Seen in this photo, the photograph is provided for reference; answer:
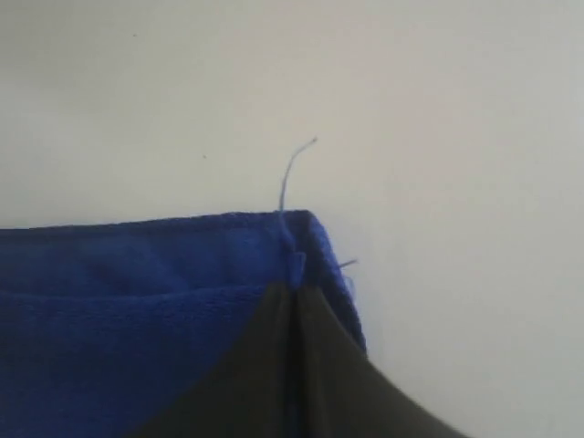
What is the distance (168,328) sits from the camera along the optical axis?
0.159m

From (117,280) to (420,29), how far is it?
146 millimetres

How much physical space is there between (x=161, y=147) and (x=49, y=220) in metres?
0.060

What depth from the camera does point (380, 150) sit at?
0.523 feet

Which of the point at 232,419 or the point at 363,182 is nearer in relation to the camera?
the point at 232,419

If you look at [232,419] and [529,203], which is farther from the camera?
[529,203]

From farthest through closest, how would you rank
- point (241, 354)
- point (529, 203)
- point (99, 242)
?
1. point (99, 242)
2. point (529, 203)
3. point (241, 354)

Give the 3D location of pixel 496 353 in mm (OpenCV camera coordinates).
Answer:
(61, 45, 134)

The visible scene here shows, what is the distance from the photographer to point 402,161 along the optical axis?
0.512 feet

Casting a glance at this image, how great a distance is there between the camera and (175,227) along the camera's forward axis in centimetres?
17.2

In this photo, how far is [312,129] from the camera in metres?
0.170

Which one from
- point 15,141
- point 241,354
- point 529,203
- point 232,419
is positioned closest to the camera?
point 232,419

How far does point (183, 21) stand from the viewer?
0.203 m

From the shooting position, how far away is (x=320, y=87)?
0.173m

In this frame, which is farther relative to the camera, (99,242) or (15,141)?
(15,141)

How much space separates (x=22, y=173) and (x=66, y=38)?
0.070 metres

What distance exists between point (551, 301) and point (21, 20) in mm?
272

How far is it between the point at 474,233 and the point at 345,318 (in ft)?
0.161

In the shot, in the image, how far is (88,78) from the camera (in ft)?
0.697

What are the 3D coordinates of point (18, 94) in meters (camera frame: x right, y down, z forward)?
(-0.135, -0.052, 0.225)

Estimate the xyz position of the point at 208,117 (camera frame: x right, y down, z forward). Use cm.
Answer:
(-3.4, -3.4, 18.6)

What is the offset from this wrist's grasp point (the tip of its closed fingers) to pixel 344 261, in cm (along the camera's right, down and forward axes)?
(1.9, -1.1, 3.4)

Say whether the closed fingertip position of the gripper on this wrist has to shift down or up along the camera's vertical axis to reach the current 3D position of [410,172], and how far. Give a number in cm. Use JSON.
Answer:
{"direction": "up", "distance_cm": 4.2}

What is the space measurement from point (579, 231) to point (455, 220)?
0.034 m

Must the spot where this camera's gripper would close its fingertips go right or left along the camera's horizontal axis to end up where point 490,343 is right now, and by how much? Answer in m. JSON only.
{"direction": "right", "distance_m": 0.060}

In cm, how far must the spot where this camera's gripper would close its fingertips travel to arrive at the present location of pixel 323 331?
3.1

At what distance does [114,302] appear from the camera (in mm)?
167
